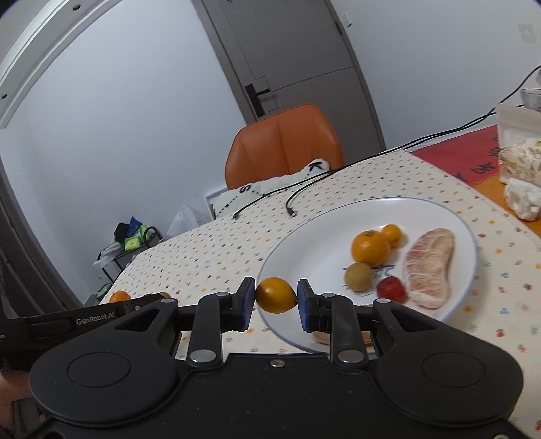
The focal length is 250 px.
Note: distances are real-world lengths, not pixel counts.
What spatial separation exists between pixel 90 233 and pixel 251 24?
2199mm

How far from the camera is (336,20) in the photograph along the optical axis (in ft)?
4.207

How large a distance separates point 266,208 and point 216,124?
1318mm

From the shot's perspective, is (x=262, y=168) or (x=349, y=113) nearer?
(x=262, y=168)

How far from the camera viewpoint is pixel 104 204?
1.770m

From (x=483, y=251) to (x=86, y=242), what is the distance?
2680 mm

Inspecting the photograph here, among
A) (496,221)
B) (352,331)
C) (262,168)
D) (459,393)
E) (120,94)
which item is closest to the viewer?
(459,393)

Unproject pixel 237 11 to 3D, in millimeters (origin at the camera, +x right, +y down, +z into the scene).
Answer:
(-274, -1436, 1240)

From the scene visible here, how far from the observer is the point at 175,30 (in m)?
1.270

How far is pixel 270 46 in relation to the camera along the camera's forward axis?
1373 millimetres

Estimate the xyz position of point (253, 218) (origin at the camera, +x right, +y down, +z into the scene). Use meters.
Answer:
(-0.050, -0.009, 0.494)

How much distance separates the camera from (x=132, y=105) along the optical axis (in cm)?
147.6

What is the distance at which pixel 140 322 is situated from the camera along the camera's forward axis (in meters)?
0.075

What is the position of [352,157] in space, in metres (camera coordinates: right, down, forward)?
(0.528, -0.476, 1.720)

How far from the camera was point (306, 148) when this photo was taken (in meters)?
0.872

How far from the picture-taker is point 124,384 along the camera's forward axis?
0.129 feet

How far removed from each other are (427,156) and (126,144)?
1.909 metres

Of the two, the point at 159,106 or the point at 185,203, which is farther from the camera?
the point at 185,203

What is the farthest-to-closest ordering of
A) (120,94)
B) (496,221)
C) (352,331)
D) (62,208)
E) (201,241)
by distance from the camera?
(62,208), (120,94), (201,241), (496,221), (352,331)

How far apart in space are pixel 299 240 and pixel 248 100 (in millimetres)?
1509

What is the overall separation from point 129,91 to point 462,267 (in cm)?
203.3

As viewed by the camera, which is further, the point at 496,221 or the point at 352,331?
the point at 496,221

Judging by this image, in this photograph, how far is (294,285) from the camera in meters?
0.256
